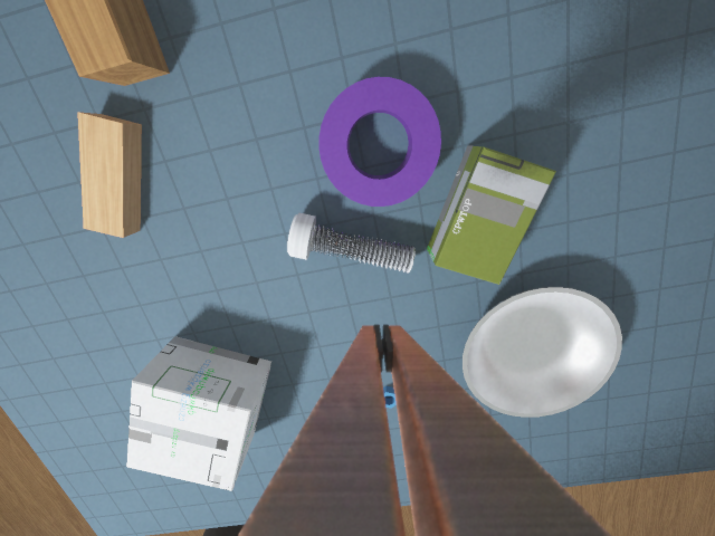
<question>In this wrist-cam shot, is the nut seen at 390,400 on the left or the right side of the fingers?</question>
<answer>right</answer>
<question>hand lined up w/ the roll of tape seen at 418,127 to within 3 cm?</question>
<answer>No</answer>
<question>in the cam frame, jaws up or down toward the block seen at 110,173</question>
<answer>up</answer>
